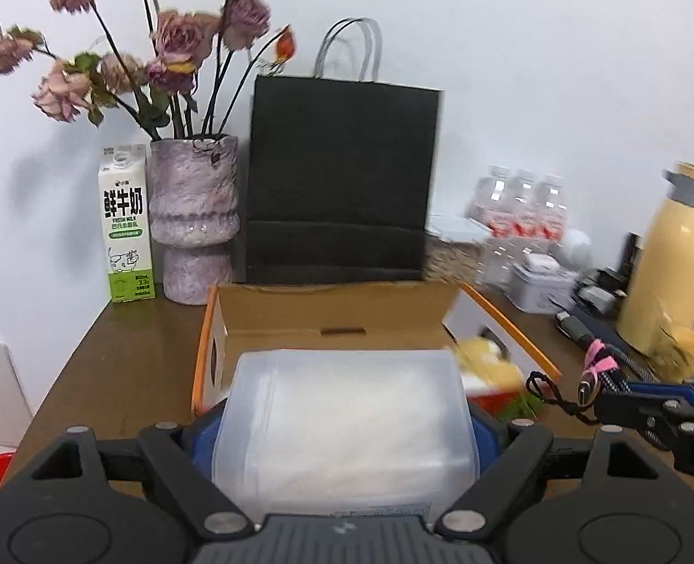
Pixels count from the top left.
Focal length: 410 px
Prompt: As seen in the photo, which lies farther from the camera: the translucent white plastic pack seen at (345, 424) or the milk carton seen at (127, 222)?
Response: In this photo, of the translucent white plastic pack seen at (345, 424) and the milk carton seen at (127, 222), the more distant one is the milk carton.

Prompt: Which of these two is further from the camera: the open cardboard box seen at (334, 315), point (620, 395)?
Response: Out of the open cardboard box seen at (334, 315) and point (620, 395), the one further from the camera is the open cardboard box seen at (334, 315).

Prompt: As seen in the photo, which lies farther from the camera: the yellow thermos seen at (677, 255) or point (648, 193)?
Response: Measured from the camera, the farther of the yellow thermos seen at (677, 255) and point (648, 193) is point (648, 193).

